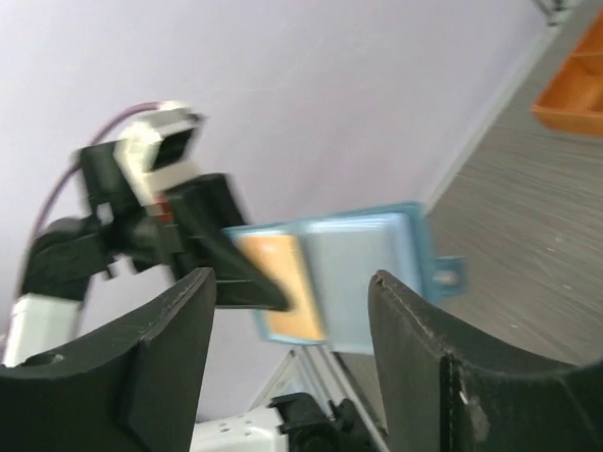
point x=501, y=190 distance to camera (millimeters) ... 639
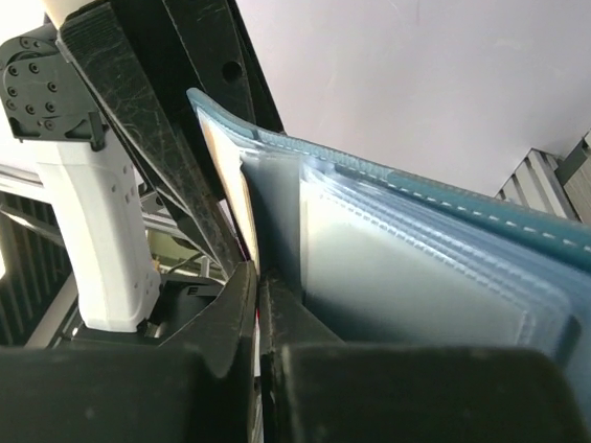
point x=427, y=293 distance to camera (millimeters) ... 95
